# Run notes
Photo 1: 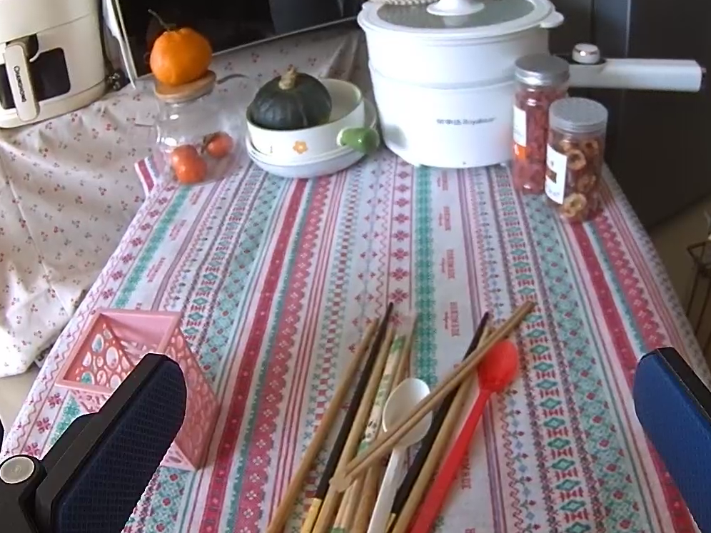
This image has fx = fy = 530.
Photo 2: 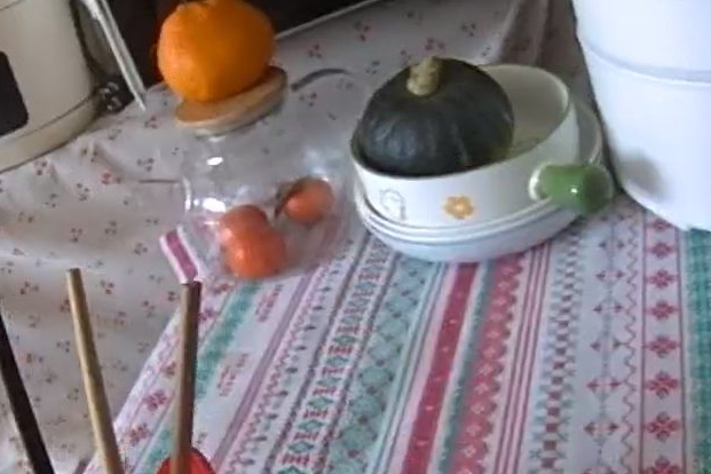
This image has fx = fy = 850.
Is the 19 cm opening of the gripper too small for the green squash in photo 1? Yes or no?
no
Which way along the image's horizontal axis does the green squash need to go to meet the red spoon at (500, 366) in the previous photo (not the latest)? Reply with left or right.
right
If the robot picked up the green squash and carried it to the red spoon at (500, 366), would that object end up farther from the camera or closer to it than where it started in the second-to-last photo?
closer
